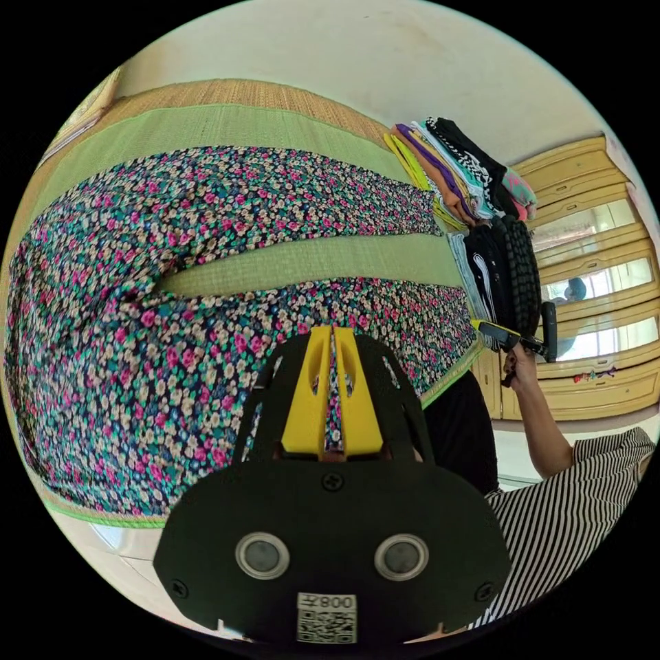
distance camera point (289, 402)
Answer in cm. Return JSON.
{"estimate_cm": 7.6}

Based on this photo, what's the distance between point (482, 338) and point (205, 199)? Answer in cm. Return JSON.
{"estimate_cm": 94.9}

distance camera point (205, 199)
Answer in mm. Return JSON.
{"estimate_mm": 214}

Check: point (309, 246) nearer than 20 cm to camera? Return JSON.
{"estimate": false}

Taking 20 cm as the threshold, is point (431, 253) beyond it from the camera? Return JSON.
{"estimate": true}

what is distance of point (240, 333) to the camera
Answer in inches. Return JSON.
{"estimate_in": 9.1}

